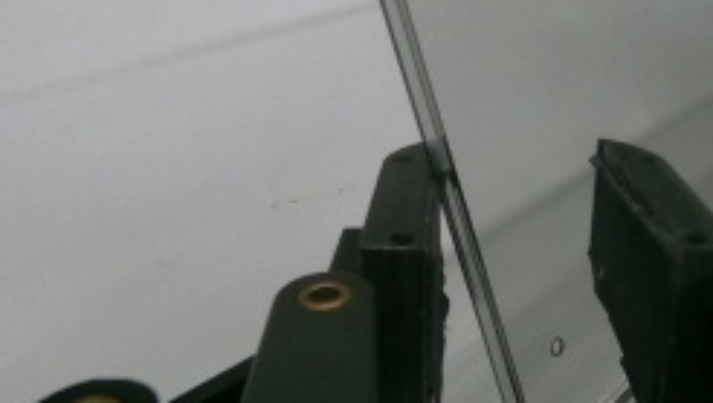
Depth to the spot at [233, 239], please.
18.4 cm.
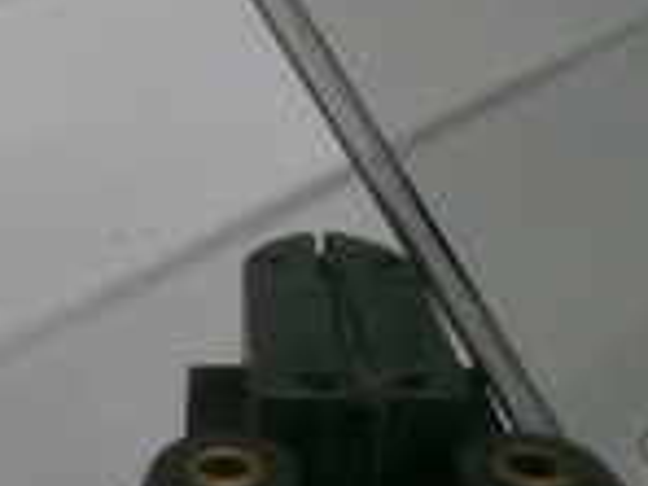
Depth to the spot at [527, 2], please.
25.0 cm.
